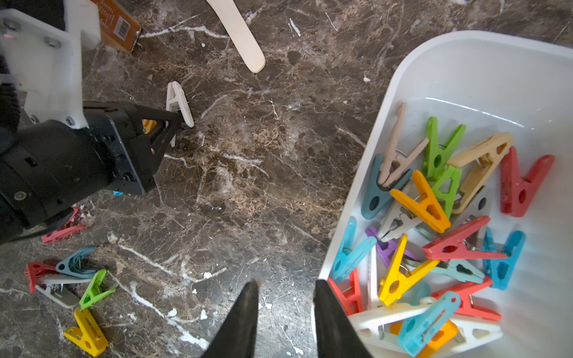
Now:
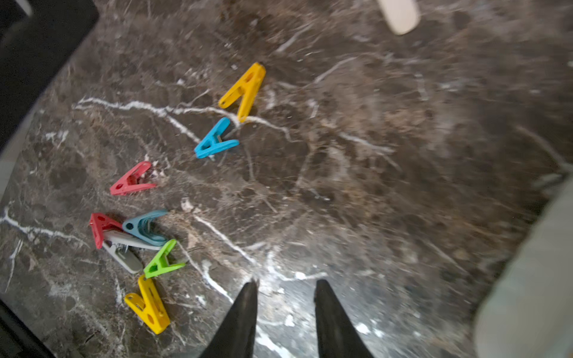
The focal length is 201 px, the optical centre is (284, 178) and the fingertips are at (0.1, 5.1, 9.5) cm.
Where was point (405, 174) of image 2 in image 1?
[272, 177]
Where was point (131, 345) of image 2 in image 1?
out of view
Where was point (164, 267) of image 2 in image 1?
[96, 295]
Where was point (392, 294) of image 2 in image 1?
[274, 272]
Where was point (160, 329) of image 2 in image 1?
[97, 351]
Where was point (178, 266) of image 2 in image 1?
[108, 291]
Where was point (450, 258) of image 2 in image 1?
[309, 234]
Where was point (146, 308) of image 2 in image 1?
[83, 336]
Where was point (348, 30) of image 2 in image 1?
[220, 74]
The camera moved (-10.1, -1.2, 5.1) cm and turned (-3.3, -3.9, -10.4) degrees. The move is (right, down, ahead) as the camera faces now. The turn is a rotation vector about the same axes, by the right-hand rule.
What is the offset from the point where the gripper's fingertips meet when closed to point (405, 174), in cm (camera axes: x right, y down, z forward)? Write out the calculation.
In image 1: (272, 177)
Lens distortion: small
Corrected for the turn = (272, 177) rotated by (3.3, 3.9, 10.4) degrees = (287, 165)
Disparity in x = 287 - 405 = -118 px
Pixels from centre = 287 - 284 = 3 px
Depth = (focal length · move right - pixels from centre · move ahead) / disparity = (201 · (-10.1) - 3 · 5.1) / (-118) = (-2030.1 - 15.3) / (-118) = -2045.4 / (-118) = 17.3 cm
Right of the camera = (x - centre x) · depth / focal length = (405 - 284) · 17.3 / 201 = 10.4 cm
Down from the camera = (y - centre y) · depth / focal length = (174 - 178) · 17.3 / 201 = -0.3 cm
From the fingertips = (right, down, depth) - fingertips = (10.4, -0.3, 17.3) - (0.1, 5.1, 9.5) = (10.3, -5.4, 7.8) cm
If I closed now, would that point be between the fingertips? no
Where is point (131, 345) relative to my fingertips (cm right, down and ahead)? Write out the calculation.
In image 1: out of view, so can't triangulate
Estimated depth ≈ 22.3 cm
Right of the camera ≈ -17.1 cm
Down from the camera ≈ 17.4 cm
From the fingertips = (right, down, depth) - fingertips = (-17.1, 17.4, 22.3) - (0.1, 5.1, 9.5) = (-17.2, 12.3, 12.8) cm
If I closed now, would that point be between the fingertips? no
